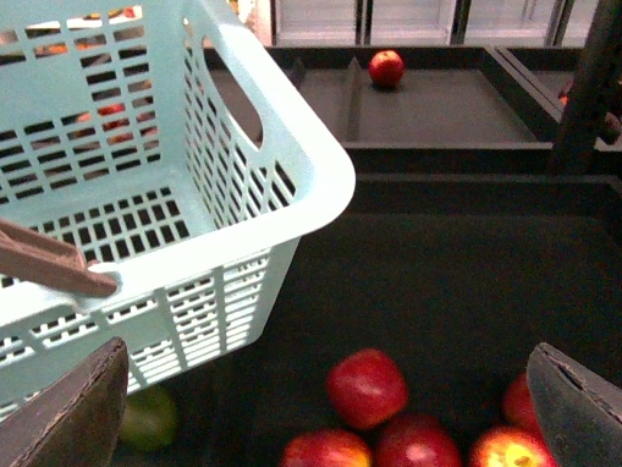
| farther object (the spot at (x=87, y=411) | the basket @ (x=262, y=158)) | the basket @ (x=262, y=158) |
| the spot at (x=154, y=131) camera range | 45.2 cm |
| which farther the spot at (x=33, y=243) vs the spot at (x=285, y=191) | the spot at (x=285, y=191) |
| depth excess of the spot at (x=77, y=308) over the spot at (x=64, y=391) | 9.7 cm |
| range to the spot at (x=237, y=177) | 33.8 cm |
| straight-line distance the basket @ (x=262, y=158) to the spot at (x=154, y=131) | 20.3 cm |
